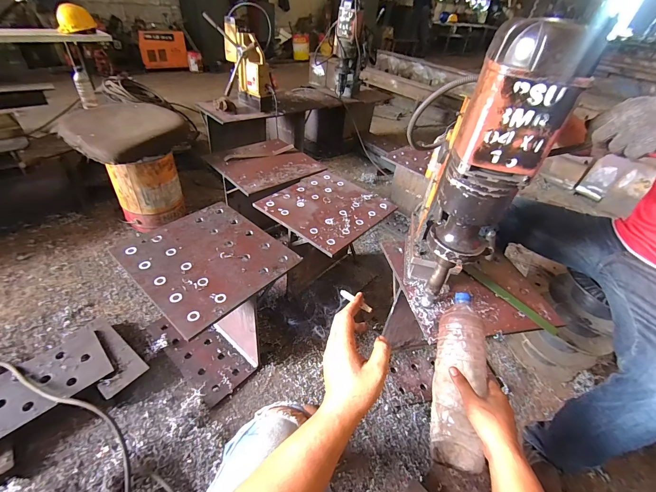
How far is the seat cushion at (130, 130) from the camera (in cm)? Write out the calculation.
Edges: (57, 133), (187, 133)
Real size: about 54.2 cm
Size in the image = 187 - 57 = 130 px
Focal length: about 300 px
Depth = focal length * real size / size in the image = 300 * 54.2 / 130 = 125.1 cm
